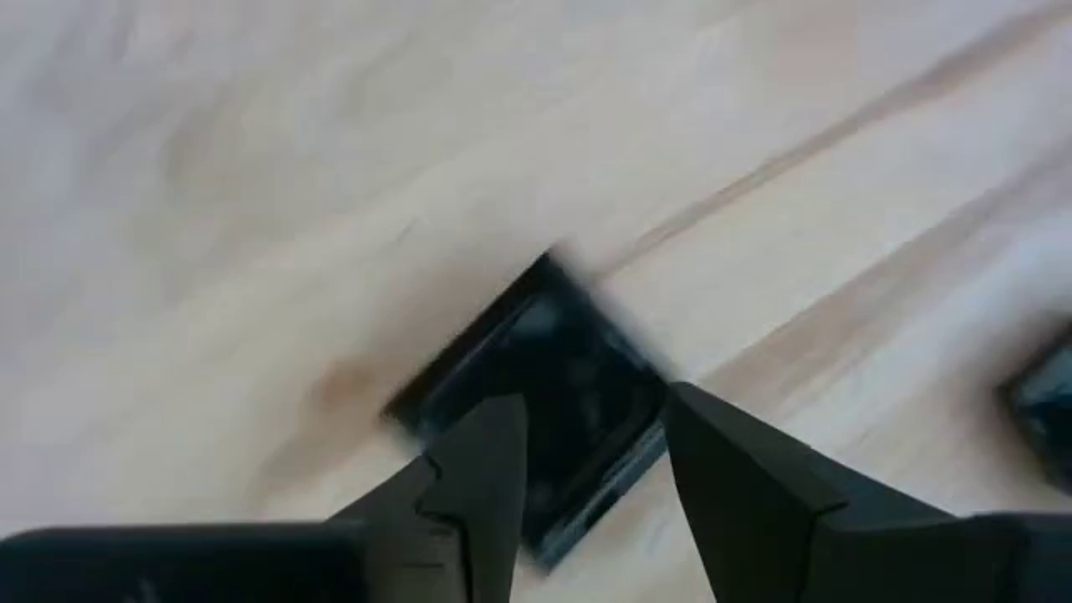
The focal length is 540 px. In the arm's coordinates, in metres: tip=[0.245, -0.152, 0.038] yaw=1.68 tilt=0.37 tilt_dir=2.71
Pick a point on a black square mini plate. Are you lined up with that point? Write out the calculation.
Black square mini plate: at (561, 362)
Going straight down, the gripper lands at: (559, 379)
Gap right in the image ~ 0.000 m
Gap up in the image ~ 0.004 m
Image right, in the arm's axes = (cos(yaw), sin(yaw)) = (cos(1.68), sin(1.68)) = (-0.109, 0.994)
Image up, in the arm's axes = (-sin(yaw), cos(yaw)) = (-0.994, -0.109)
Move = gap right * image right + gap up * image up = 0.000 * (-0.109, 0.994) + 0.004 * (-0.994, -0.109) = (-0.004, 0.000) m
Target = tip + move = (0.245, -0.152) + (-0.004, 0.000) = (0.241, -0.152) m
Distance to move = sqrt((-0.004)**2 + 0.000**2) = 0.004 m
Lined up (within 0.02 m)? 0.004 < 0.02, so yes
